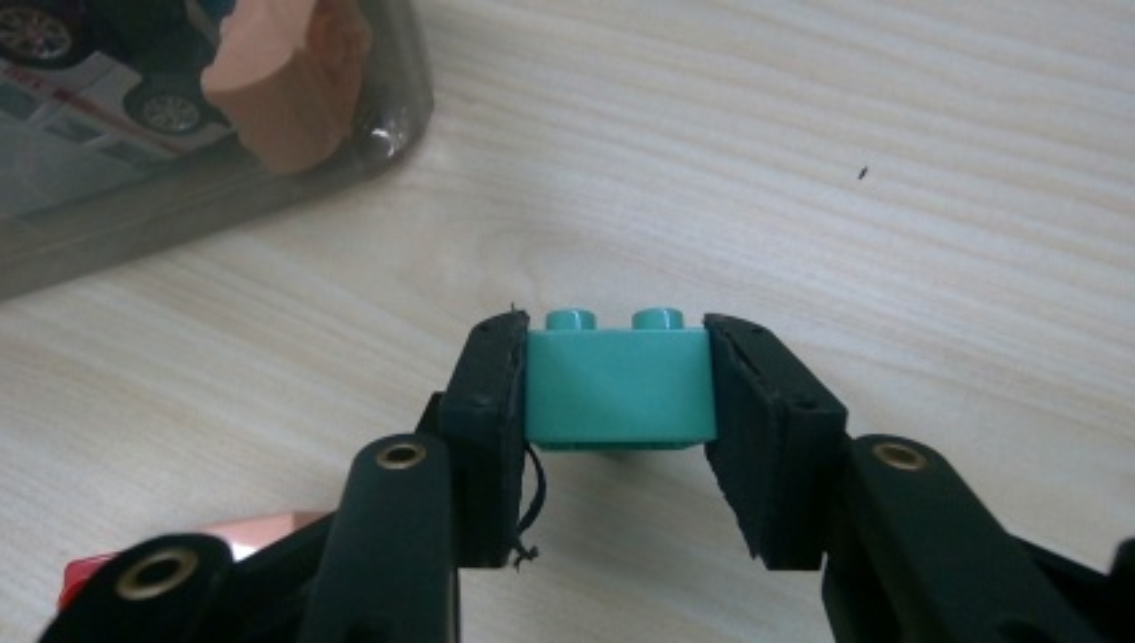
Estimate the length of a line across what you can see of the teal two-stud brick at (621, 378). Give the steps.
Physical size ≈ 1.9 cm
Edge pixels: (621, 330), (621, 448)
Size in the image = 448 - 330 = 118 px
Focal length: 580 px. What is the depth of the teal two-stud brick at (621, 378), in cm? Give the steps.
Distance from the camera = focal length · physical size / size in the image = 580 · 1.9 / 118 = 9.3 cm
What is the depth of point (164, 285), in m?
0.158
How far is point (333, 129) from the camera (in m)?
0.156
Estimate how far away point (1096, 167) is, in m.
0.162
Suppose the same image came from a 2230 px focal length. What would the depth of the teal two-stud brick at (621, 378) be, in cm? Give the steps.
Distance from the camera = focal length · physical size / size in the image = 2230 · 1.9 / 118 = 35.9 cm
